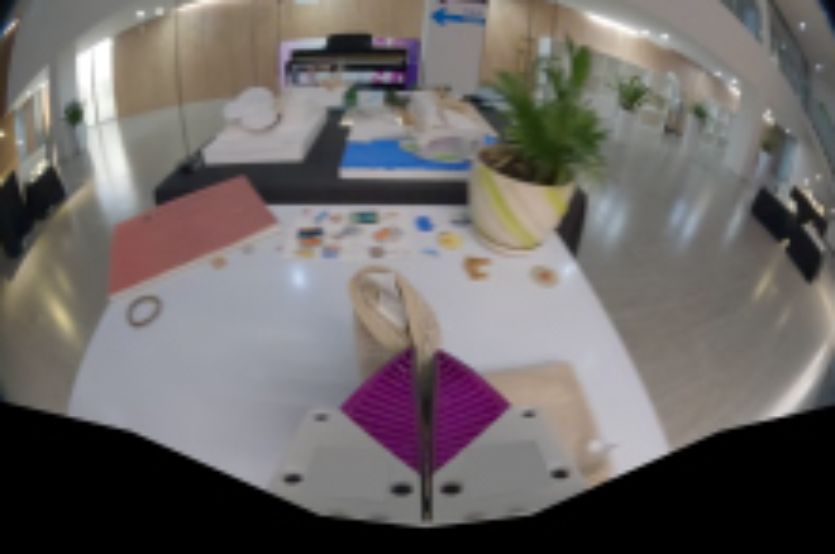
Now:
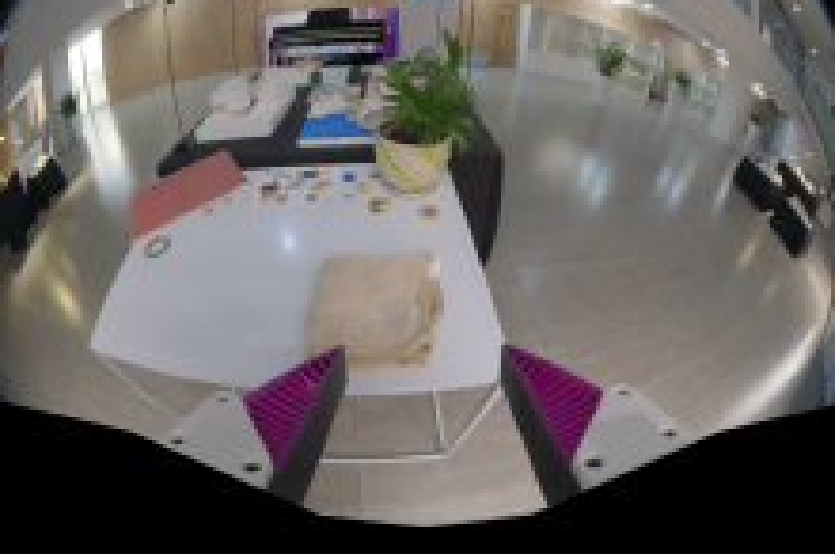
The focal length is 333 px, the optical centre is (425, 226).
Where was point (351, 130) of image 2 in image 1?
[409, 161]
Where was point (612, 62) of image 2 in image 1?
[635, 96]
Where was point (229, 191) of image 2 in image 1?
[250, 235]
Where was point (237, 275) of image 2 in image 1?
[275, 379]
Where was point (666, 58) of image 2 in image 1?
[681, 92]
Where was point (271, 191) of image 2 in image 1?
[313, 239]
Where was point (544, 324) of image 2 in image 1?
hidden
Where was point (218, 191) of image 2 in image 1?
[234, 233]
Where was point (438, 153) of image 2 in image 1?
[563, 197]
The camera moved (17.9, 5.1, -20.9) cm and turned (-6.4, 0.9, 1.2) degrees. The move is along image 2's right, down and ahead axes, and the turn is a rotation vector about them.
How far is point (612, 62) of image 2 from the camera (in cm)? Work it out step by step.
In image 1: (635, 96)
Lens distortion: too large to triangulate
Estimated depth: about 399.0 cm
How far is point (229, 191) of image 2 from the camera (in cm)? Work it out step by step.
In image 1: (250, 235)
Lens distortion: too large to triangulate
Estimated depth: about 73.5 cm
